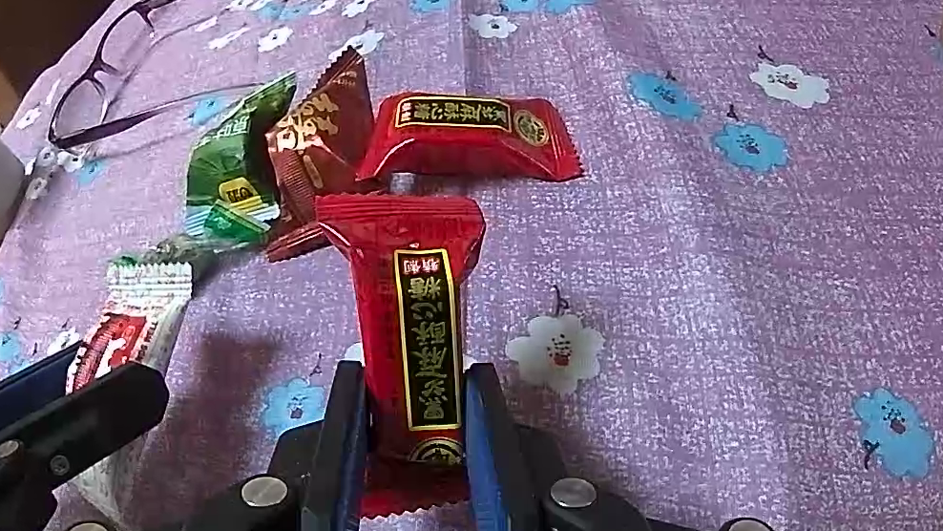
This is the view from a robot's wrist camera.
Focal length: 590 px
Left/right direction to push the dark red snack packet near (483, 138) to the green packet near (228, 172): left.
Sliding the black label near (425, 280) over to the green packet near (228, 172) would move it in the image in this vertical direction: up.
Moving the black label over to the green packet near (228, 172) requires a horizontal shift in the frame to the left.
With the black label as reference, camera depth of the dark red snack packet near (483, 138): farther.
